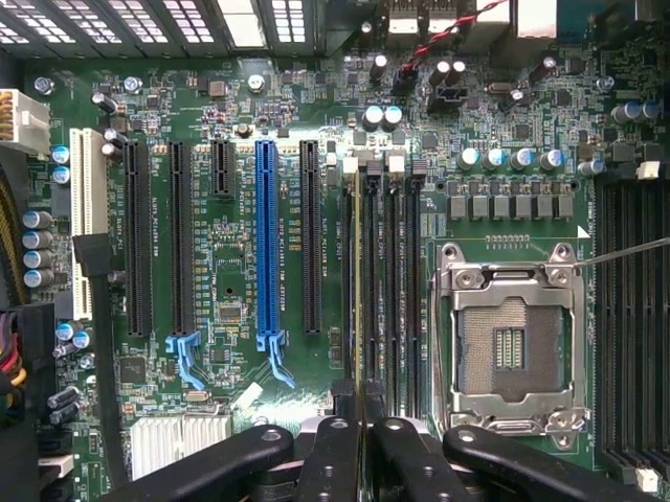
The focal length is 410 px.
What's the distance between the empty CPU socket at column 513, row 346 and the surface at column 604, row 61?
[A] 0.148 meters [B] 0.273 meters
A
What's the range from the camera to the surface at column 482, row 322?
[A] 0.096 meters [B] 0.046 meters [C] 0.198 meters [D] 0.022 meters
C
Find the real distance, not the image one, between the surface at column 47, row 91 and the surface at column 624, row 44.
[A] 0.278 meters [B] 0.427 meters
A
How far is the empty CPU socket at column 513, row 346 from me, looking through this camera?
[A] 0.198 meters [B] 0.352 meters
A
